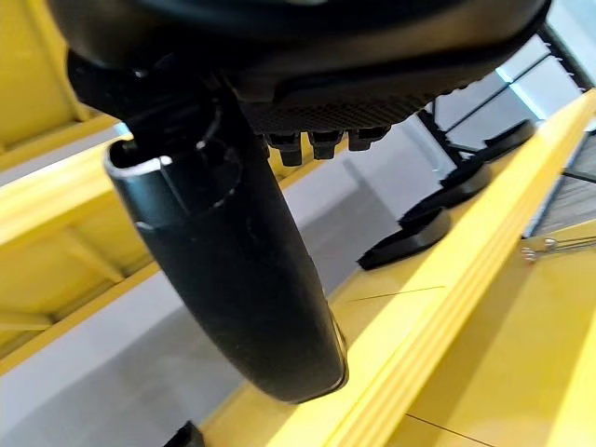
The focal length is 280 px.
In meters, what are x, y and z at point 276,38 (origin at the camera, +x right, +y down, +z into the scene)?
(-0.003, -0.029, 0.043)

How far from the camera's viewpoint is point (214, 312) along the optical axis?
0.06m

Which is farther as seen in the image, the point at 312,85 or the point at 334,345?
the point at 334,345

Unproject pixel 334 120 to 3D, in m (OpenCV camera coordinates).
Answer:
(0.010, -0.027, 0.069)

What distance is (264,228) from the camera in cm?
5.9

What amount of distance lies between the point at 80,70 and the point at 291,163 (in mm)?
90

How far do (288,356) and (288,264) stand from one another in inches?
0.93

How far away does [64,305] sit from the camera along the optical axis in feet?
1.35

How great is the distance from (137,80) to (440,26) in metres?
0.05

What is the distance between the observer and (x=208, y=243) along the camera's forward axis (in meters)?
0.06

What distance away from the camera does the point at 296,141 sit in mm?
111

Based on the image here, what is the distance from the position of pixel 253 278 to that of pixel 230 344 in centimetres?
1.9

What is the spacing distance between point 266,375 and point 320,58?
70mm

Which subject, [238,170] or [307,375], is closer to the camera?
[238,170]

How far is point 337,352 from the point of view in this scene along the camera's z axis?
0.08 m

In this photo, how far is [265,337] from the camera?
0.07 meters

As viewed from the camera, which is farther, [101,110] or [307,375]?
[307,375]

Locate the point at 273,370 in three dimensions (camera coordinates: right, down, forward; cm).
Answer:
(-0.6, 3.5, 7.0)

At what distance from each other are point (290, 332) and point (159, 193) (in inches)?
1.63

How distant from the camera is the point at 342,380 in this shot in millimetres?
86

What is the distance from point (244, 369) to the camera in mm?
70
